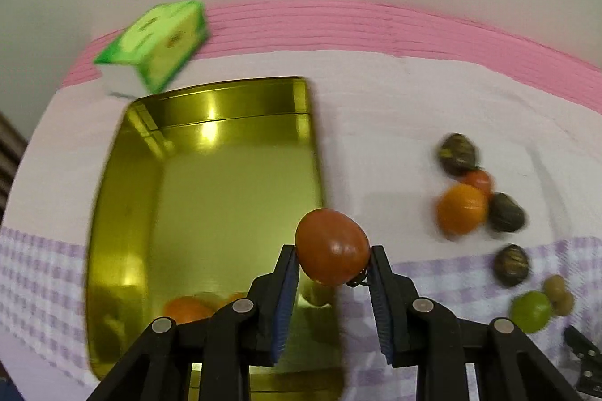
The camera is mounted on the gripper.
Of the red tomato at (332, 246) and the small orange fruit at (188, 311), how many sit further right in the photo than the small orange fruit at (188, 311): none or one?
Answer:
one
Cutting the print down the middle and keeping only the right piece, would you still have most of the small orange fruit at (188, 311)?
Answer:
no
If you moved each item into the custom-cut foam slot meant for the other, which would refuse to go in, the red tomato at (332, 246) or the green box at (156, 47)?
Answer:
the green box
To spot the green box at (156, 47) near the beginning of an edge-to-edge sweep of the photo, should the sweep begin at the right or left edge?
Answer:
left
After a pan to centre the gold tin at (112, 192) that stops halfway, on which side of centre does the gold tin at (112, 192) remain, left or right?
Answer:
left
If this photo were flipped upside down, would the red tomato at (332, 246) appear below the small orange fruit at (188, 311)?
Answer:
yes
